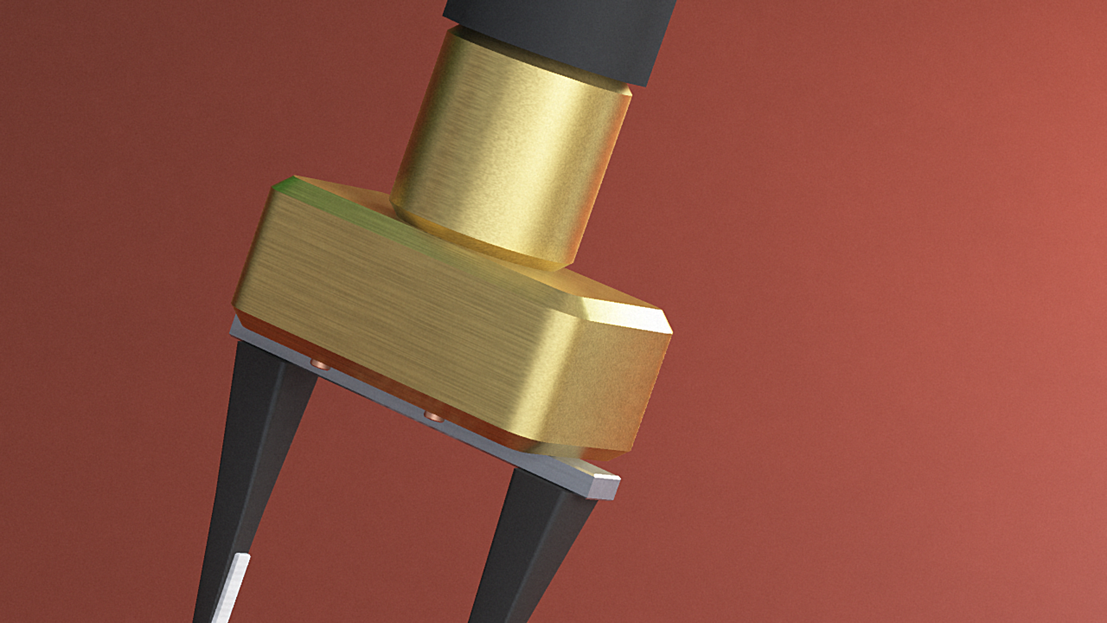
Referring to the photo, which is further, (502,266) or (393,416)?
(393,416)

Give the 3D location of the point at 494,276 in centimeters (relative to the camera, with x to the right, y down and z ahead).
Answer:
(-1.3, -0.8, 89.5)

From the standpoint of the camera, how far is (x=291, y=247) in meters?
0.923

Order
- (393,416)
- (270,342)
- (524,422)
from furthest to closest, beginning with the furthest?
(393,416) > (270,342) > (524,422)

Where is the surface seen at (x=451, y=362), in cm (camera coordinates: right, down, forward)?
(-2.3, 1.2, 89.7)

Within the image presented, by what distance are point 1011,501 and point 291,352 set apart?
2.232 ft

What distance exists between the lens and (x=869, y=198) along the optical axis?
1.726 m

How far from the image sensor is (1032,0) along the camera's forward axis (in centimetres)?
187.4

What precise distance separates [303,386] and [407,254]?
0.061 meters

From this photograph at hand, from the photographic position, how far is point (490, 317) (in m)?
0.893

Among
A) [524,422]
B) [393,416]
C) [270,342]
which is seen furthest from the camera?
[393,416]

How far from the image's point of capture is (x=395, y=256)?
35.74 inches

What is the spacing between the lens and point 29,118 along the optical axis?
5.499ft

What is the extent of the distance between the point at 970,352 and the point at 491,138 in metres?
0.773

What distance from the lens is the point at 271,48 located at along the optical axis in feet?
5.723

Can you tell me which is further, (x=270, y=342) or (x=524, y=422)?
(x=270, y=342)

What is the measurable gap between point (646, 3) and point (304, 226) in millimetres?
94

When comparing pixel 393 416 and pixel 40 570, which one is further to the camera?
pixel 393 416

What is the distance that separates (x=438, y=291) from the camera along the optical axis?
0.901 metres

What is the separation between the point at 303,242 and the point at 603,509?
2.050 ft

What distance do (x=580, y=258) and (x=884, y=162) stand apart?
0.546 feet

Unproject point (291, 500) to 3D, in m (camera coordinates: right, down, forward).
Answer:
(-0.099, 0.071, 1.510)

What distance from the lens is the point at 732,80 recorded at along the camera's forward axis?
1782 mm
